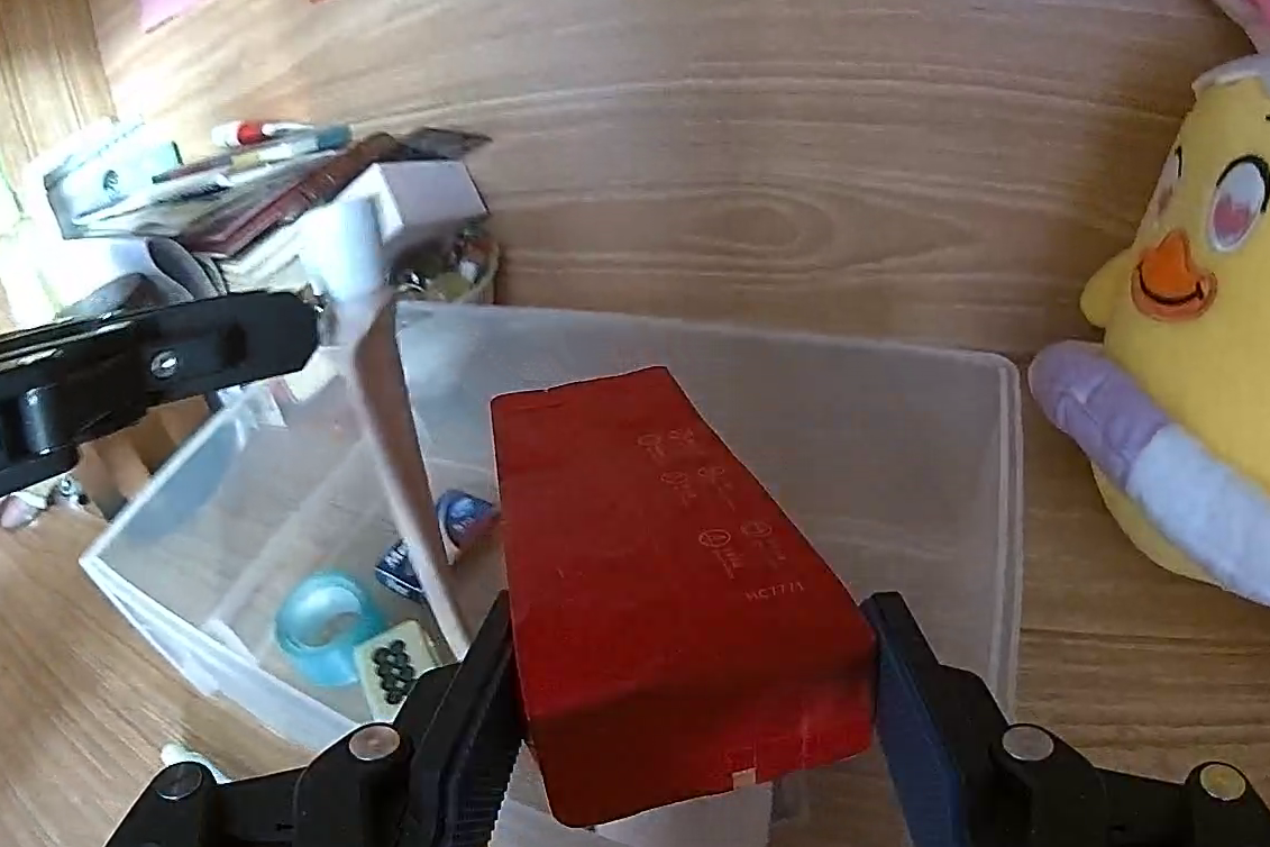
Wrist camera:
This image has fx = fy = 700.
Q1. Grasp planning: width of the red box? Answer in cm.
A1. 5.3 cm.

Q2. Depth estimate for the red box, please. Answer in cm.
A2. 10.0 cm.

